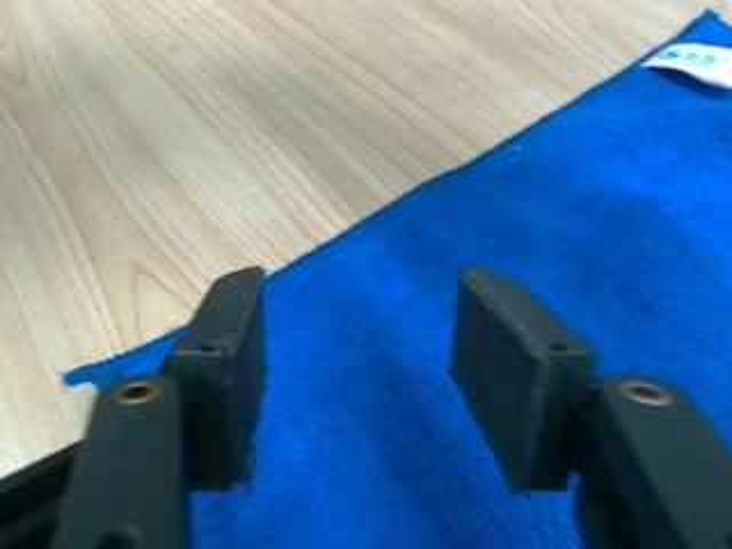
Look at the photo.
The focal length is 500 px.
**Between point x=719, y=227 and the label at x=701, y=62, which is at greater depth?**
The label at x=701, y=62 sits farther back.

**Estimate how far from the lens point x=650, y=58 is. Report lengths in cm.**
Somewhere near 22.0cm.

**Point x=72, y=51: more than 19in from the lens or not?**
No

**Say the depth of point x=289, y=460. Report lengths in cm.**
13.2cm from the camera.

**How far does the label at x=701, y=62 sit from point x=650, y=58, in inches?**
About 0.7in apart.

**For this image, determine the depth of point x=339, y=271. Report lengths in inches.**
Somewhere near 6.5in.

